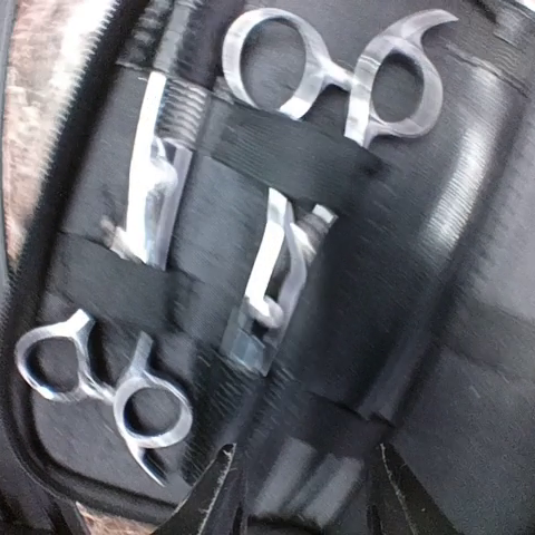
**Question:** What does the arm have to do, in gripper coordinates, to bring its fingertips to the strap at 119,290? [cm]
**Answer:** left 5.0 centimetres, then up 4.2 centimetres, then forward 1.9 centimetres

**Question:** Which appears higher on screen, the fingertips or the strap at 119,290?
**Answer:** the strap at 119,290

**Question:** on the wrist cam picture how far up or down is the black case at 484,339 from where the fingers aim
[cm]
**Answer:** up 1.7 centimetres

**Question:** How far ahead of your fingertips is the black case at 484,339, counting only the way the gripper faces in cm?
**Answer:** 3.1 centimetres

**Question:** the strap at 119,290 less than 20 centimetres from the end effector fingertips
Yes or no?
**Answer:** yes

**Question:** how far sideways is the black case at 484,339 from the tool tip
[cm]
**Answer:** right 5.8 centimetres

